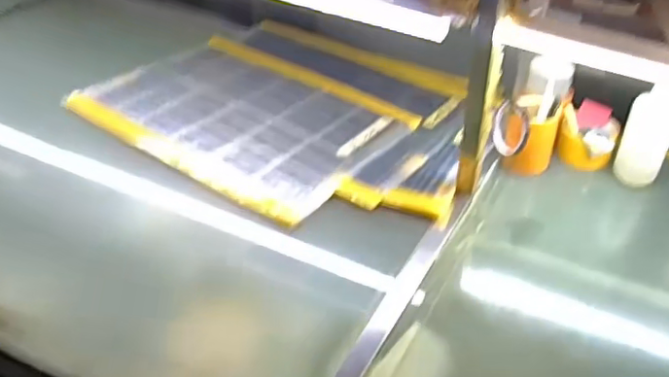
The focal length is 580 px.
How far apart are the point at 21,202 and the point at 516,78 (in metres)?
0.798

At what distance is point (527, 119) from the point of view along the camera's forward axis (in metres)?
0.871

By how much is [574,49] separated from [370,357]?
56.1 cm

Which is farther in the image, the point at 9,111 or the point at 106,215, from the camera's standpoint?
the point at 9,111

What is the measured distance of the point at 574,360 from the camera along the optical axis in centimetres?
67.7

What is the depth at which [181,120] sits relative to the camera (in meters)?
1.060

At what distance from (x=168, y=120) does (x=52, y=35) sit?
571 millimetres

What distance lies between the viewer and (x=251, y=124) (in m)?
1.029

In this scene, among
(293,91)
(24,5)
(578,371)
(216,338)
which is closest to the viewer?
(578,371)

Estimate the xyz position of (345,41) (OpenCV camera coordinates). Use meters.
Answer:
(0.028, -0.288, 1.179)

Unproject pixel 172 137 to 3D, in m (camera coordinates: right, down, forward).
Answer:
(-0.255, -0.081, 1.026)

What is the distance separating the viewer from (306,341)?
0.754 meters

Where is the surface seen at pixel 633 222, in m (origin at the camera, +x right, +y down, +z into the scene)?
(0.523, 0.057, 0.950)

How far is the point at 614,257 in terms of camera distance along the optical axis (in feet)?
3.220

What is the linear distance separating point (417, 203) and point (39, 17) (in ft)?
3.338

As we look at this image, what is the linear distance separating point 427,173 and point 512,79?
296 millimetres

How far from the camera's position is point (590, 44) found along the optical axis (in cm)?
87.7

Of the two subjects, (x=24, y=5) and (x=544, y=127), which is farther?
(x=24, y=5)

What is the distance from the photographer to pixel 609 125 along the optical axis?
2.970ft

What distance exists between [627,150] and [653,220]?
14.3 cm

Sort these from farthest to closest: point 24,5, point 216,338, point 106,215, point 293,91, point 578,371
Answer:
point 24,5
point 293,91
point 106,215
point 216,338
point 578,371

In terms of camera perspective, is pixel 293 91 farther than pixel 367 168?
Yes

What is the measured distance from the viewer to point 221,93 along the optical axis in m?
1.152
